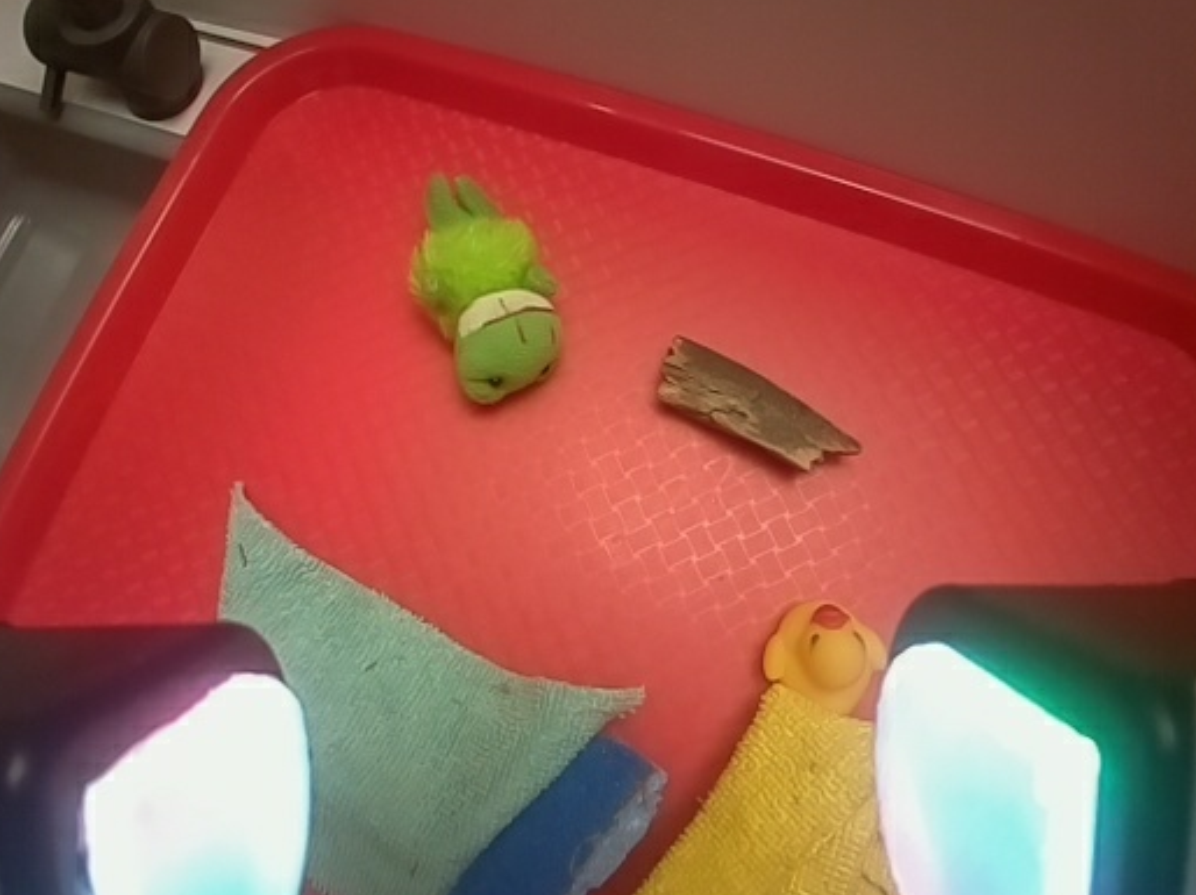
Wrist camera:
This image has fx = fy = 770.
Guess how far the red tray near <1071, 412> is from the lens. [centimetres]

Estimated at 24.8 centimetres.

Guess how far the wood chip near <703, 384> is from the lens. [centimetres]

Estimated at 24.5 centimetres.

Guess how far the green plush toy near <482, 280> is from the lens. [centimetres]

Estimated at 24.2 centimetres.

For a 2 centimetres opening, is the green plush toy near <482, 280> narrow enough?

no

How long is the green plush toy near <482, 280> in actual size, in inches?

Estimated 3.0 inches.

